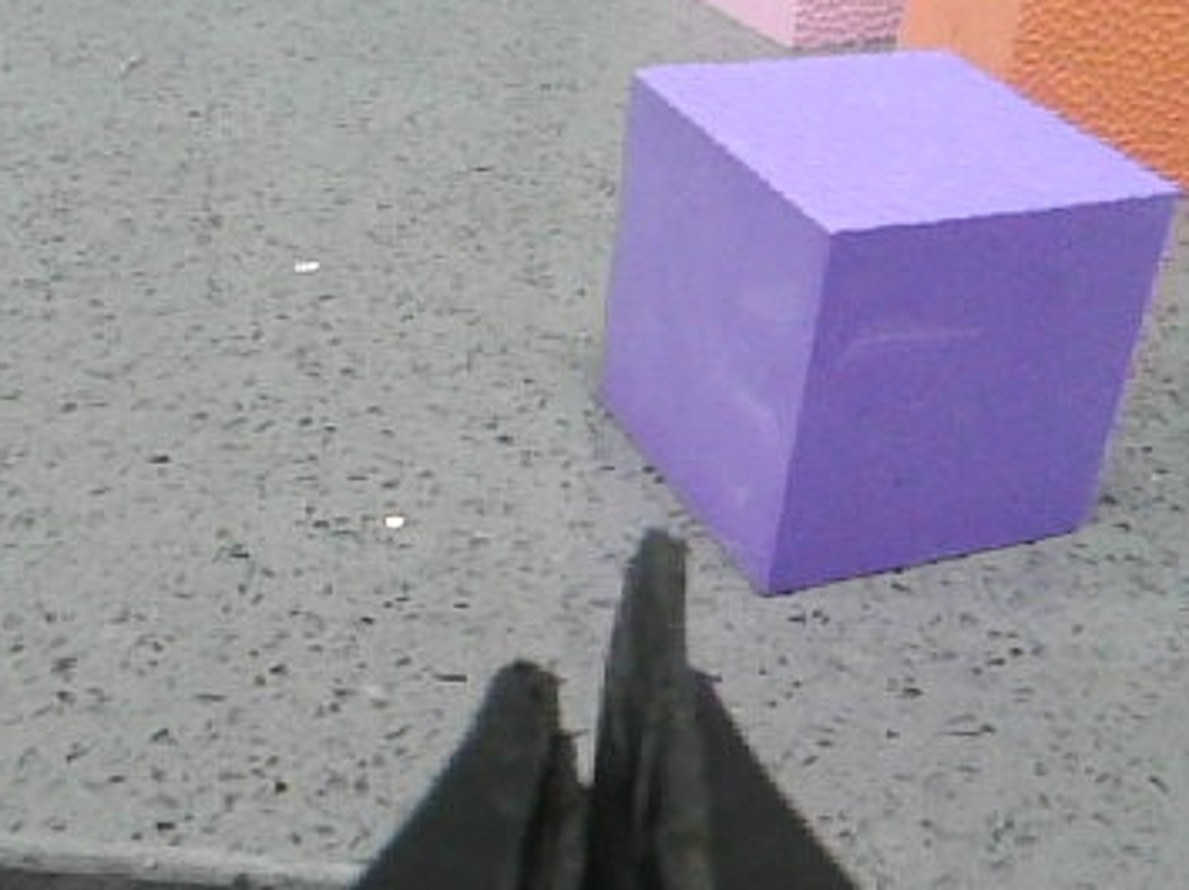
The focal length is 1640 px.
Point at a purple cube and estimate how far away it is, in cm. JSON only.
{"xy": [885, 320], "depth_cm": 22.1}
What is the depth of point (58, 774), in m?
0.20
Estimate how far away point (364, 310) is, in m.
0.30
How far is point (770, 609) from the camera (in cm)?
23.7
